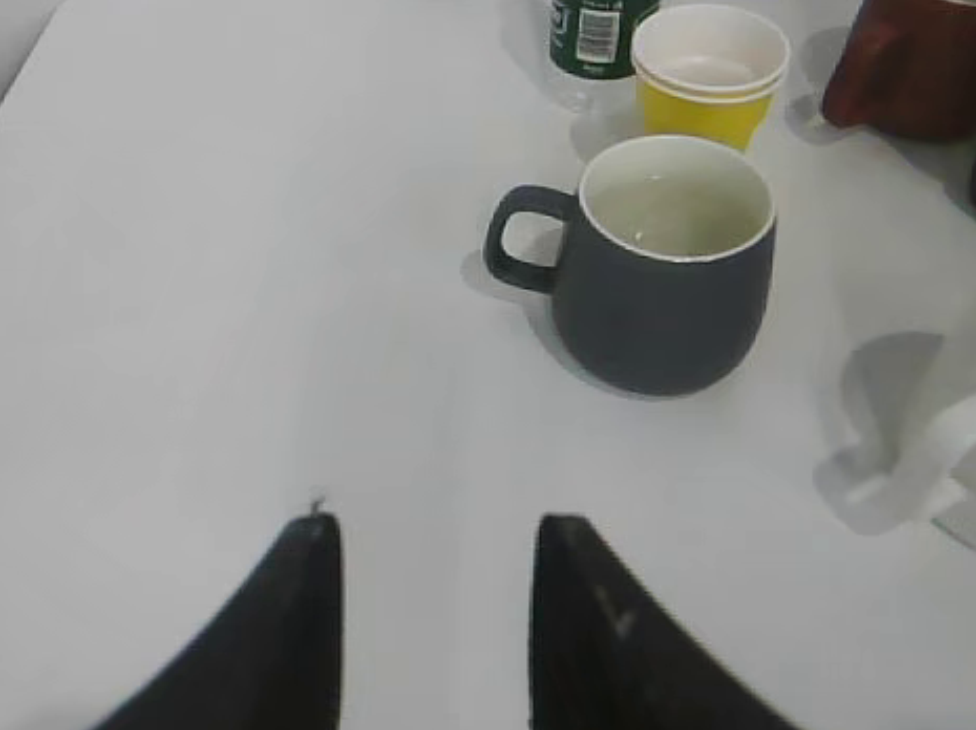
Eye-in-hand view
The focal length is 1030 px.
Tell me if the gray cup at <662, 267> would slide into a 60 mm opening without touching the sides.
No.
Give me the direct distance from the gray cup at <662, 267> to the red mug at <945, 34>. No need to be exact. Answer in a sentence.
The estimated distance from the red mug at <945, 34> to the gray cup at <662, 267> is 246 mm.
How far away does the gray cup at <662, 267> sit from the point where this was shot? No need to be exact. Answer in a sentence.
Judging by eye, the gray cup at <662, 267> is 382 mm from the camera.
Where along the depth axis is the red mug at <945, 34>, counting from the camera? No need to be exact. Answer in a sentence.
The red mug at <945, 34> lies at roughly 513 mm from the camera.
